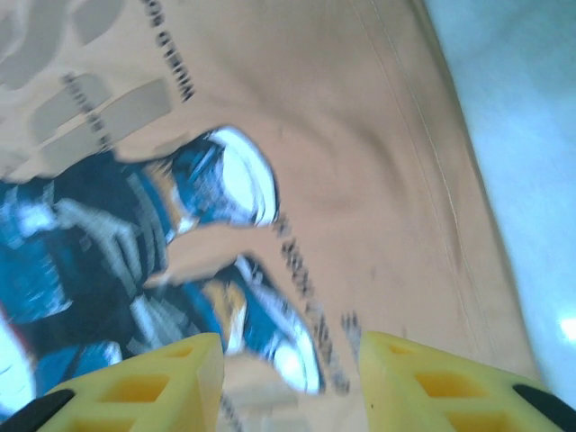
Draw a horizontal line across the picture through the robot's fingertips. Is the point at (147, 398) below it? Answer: yes
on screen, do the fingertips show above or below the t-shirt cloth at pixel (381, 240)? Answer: below
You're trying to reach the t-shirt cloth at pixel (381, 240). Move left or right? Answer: right
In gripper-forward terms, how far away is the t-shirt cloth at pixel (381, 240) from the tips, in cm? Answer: 6.7
